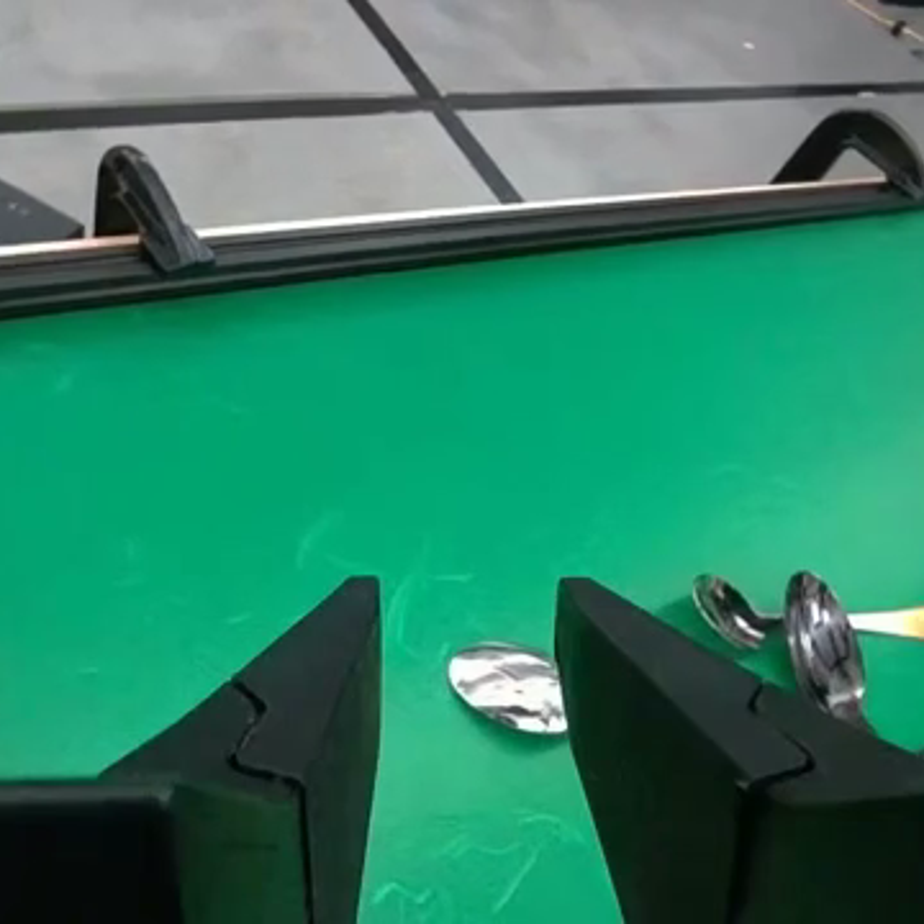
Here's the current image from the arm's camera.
Along the gripper's pointing axis, does a displacement of 8 centimetres bring the fingertips beyond the plane level with the metal spoon at [827, 658]? Yes or no?
=> No
In image terms, is the needed movement of the metal spoon at [827, 658] to the left or to the right to align it with the gripper?
=> Left
